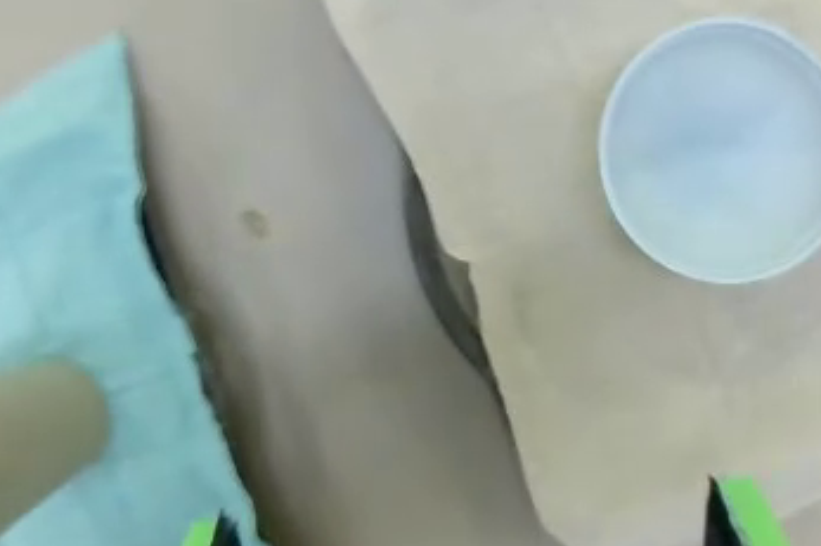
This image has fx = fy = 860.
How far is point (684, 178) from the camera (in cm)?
38.7
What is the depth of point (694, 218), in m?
0.38
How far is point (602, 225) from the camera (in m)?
0.40
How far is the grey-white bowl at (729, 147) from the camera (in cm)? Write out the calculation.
Physical size ≈ 12.1 cm
Opposite edges: (728, 20), (728, 284)
Size in the image = 284 - 20 = 264 px
Depth = focal length × physical size / size in the image = 860 × 12.1 / 264 = 39.4 cm
